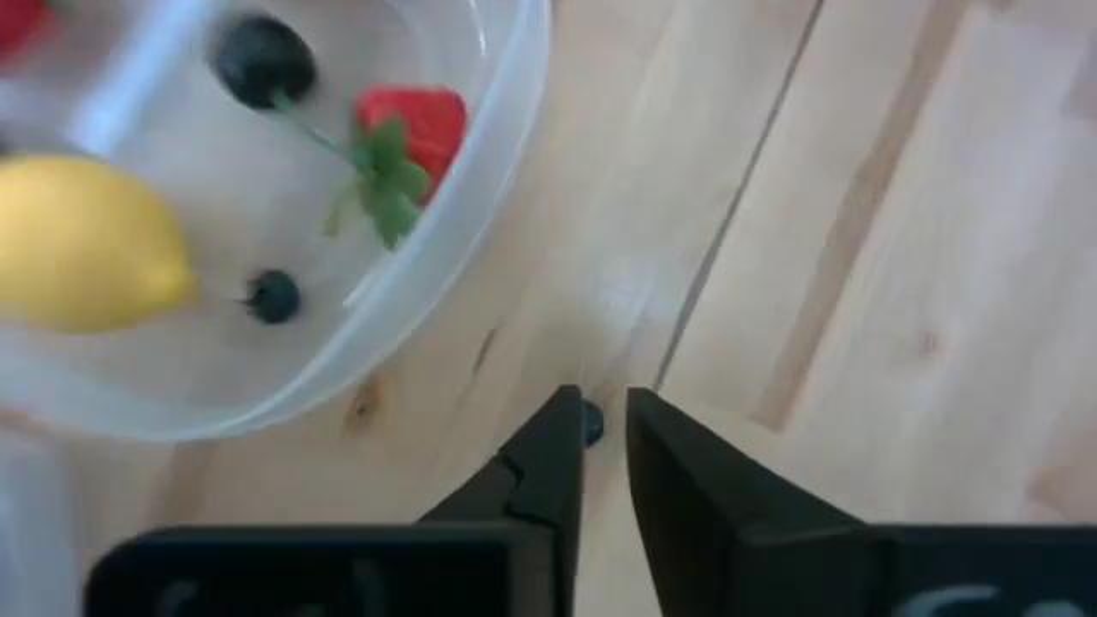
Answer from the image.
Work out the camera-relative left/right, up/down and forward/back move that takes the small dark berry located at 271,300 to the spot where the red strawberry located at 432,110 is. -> right 0.059 m, up 0.060 m, back 0.015 m
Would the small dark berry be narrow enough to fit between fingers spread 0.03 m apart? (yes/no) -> yes
